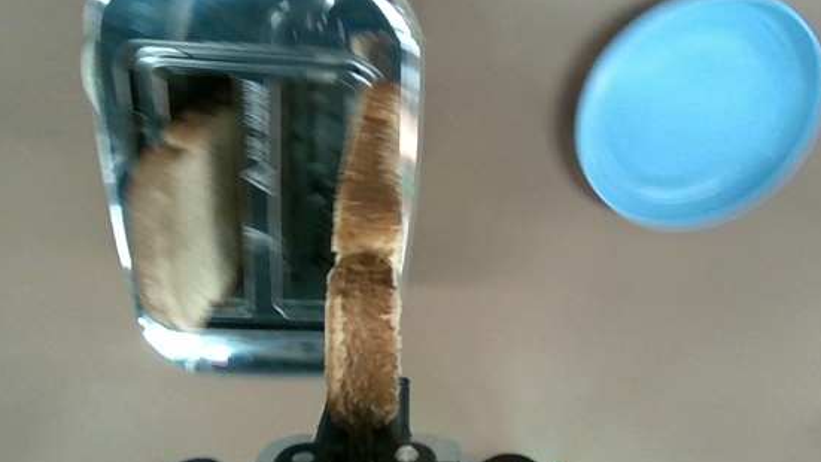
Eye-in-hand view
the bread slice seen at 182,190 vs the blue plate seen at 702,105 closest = the bread slice
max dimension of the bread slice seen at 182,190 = 10.5 centimetres
